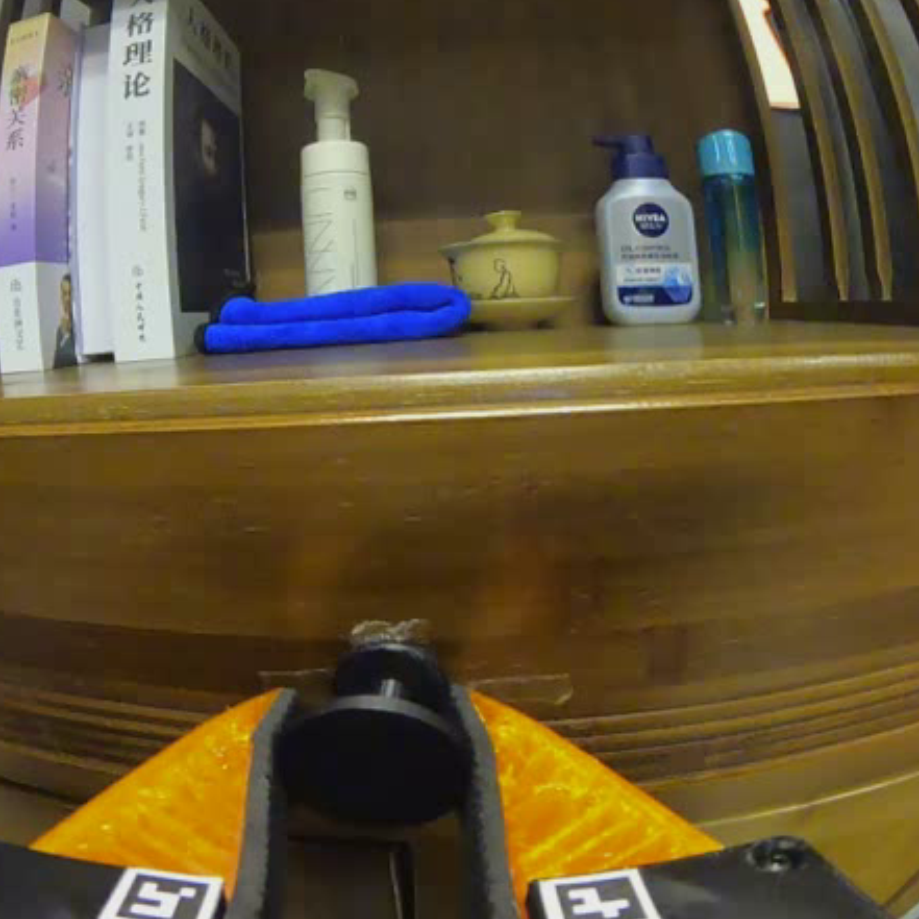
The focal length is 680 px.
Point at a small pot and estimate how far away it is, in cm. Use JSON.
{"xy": [505, 263], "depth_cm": 39.2}
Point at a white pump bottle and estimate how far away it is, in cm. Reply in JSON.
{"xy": [338, 159], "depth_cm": 38.1}
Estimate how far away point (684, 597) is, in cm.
14.3
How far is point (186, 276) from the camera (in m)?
0.345
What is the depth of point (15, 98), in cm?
29.2
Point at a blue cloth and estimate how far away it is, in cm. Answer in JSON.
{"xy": [413, 311], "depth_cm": 34.2}
